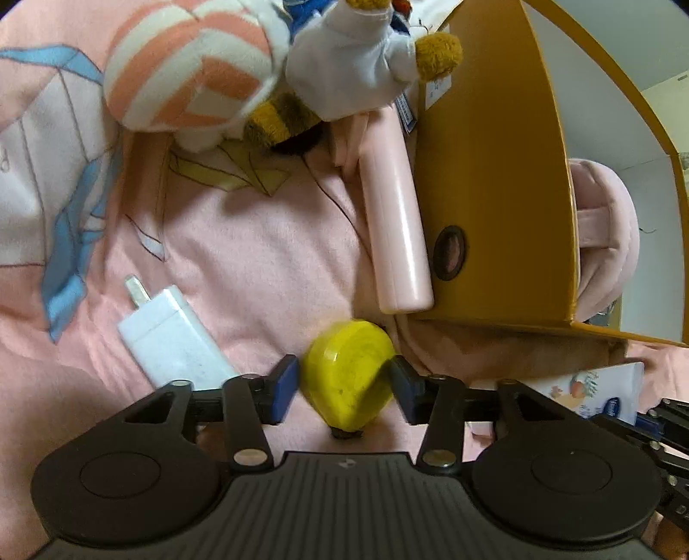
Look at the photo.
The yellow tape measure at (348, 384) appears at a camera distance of 13 centimetres.
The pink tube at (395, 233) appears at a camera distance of 14 centimetres.
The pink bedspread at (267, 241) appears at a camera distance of 14 centimetres.
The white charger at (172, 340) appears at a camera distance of 11 centimetres.
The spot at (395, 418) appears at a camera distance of 15 centimetres.
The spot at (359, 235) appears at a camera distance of 16 centimetres.
